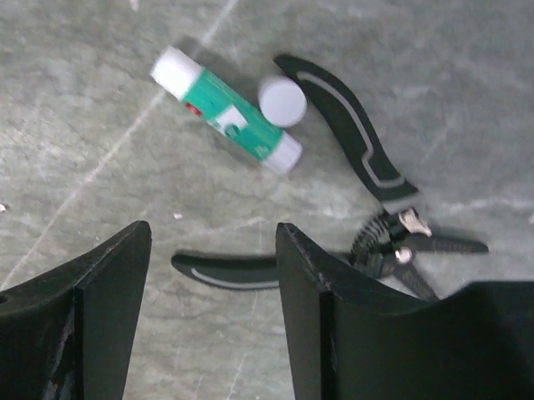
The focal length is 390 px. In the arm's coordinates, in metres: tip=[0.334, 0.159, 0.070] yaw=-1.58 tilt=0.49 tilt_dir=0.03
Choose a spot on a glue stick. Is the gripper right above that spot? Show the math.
Glue stick: at (182, 76)
Where the gripper would land: (220, 172)
Error right in the image ≈ -0.015 m
Error up in the image ≈ 0.052 m
Image right, in the arm's axes = (cos(yaw), sin(yaw)) = (cos(-1.58), sin(-1.58)) = (-0.009, -1.000)
Image up, in the arm's axes = (-sin(yaw), cos(yaw)) = (1.000, -0.009)
Move = error right · image right + error up · image up = -0.015 · (-0.009, -1.000) + 0.052 · (1.000, -0.009) = (0.052, 0.015) m
Target = tip + move = (0.334, 0.159) + (0.052, 0.015) = (0.386, 0.174) m
Length of the move = √(0.052² + 0.015²) = 0.054 m
Lined up (within 0.02 m)? 0.054 ≥ 0.02, so no
